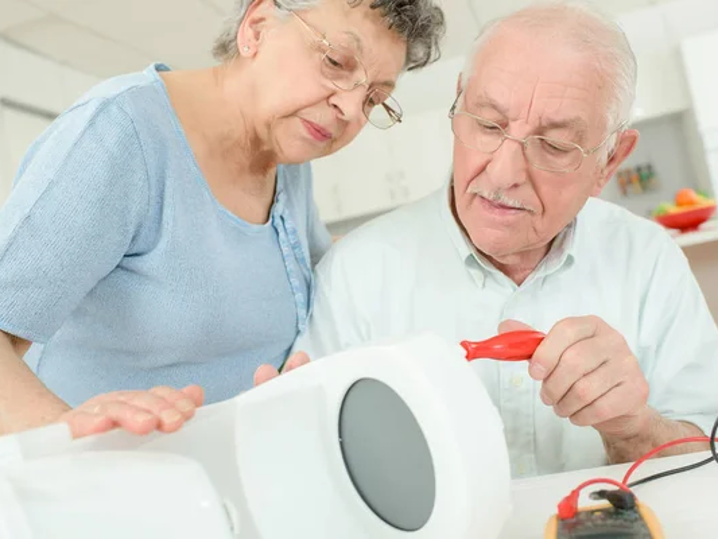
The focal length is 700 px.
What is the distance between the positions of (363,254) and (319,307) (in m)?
0.12

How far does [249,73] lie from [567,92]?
0.49 metres

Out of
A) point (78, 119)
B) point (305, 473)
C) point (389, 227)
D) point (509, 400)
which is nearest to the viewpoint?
point (305, 473)

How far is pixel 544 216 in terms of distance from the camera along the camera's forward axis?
107 centimetres

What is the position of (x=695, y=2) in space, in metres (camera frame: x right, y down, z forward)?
(2.16, -1.71, 4.41)

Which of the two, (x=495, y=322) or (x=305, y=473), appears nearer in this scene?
(x=305, y=473)

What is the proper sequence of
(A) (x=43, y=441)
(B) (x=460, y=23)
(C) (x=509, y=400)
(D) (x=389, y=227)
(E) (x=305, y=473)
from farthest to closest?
(B) (x=460, y=23) > (D) (x=389, y=227) > (C) (x=509, y=400) > (E) (x=305, y=473) > (A) (x=43, y=441)

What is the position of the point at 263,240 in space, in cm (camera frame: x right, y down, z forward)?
(-15, -5, 112)

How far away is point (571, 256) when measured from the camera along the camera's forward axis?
1.14 metres

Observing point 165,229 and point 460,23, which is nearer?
point 165,229

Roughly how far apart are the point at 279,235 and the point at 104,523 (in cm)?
77

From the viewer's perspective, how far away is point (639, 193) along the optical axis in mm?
4573

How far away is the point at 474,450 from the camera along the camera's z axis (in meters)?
0.47

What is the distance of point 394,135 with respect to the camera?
4777 millimetres

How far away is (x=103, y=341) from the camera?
1000 mm

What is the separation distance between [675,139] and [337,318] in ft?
13.2

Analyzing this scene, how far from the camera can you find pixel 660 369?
1.06 meters

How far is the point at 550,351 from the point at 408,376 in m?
0.27

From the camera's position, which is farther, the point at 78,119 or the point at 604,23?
the point at 604,23

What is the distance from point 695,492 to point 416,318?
0.55 m

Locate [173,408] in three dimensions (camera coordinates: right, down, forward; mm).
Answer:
(-132, 99, 496)

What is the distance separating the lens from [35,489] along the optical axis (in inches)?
15.7

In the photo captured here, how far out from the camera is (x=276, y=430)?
56 cm
